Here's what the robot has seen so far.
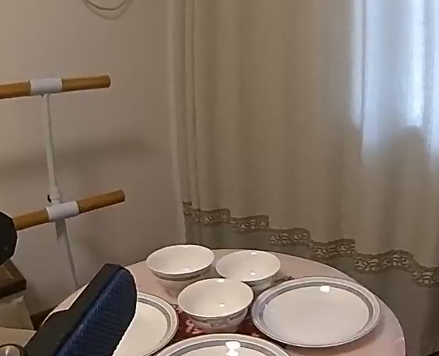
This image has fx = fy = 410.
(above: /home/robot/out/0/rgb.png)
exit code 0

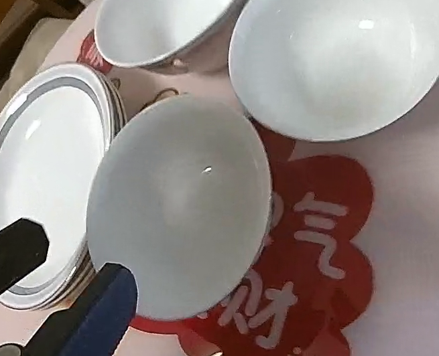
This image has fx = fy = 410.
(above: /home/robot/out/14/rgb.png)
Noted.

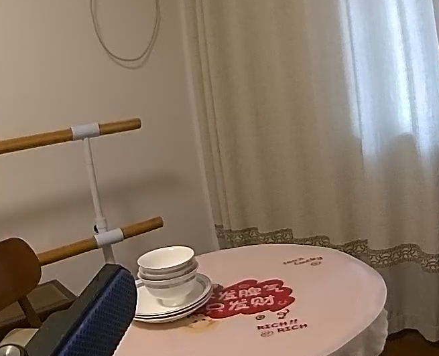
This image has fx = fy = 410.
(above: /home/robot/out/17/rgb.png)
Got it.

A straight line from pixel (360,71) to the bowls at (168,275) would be 1.16 meters long.
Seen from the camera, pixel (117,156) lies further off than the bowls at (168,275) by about 1.38 meters.
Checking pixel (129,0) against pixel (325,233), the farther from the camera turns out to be pixel (129,0).
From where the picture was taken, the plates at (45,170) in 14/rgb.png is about 0.34 meters away.
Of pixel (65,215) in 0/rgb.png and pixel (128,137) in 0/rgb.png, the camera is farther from pixel (128,137) in 0/rgb.png.
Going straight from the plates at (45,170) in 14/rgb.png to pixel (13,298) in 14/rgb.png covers 0.11 meters.
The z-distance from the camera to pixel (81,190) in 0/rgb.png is 1.90 meters.
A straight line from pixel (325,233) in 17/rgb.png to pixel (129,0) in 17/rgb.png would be 1.69 meters long.
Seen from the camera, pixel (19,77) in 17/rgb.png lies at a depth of 1.82 meters.
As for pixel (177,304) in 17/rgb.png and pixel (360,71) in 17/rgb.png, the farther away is pixel (360,71) in 17/rgb.png.
